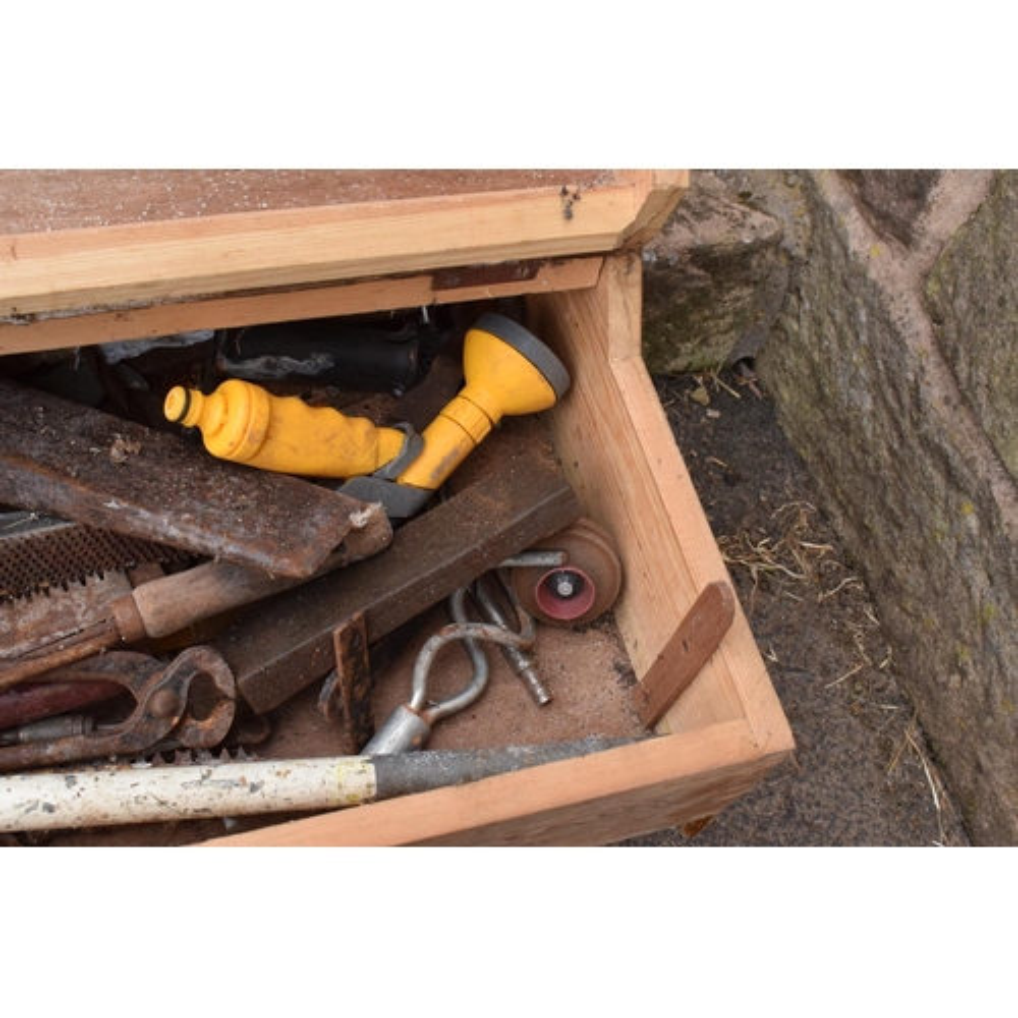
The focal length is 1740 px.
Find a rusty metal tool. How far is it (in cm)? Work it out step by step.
Position in the image: (408, 569)
Edges: (237, 683), (558, 463)
Size in the image = √((558 - 237)² + (683 - 463)²) = 389 px
Actual size ≈ 20.0 cm
Distance from the camera = focal length · actual size / size in the image = 1740 · 20.0 / 389 = 89.5 cm
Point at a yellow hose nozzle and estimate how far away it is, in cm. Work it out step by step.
Position in the image: (367, 444)
Edges: (172, 420), (567, 383)
Size in the image = √((567 - 172)² + (420 - 383)²) = 397 px
Actual size ≈ 20.5 cm
Distance from the camera = focal length · actual size / size in the image = 1740 · 20.5 / 397 = 89.8 cm
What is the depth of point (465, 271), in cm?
85.6
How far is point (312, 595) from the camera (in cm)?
88.7
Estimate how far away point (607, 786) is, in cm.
80.5
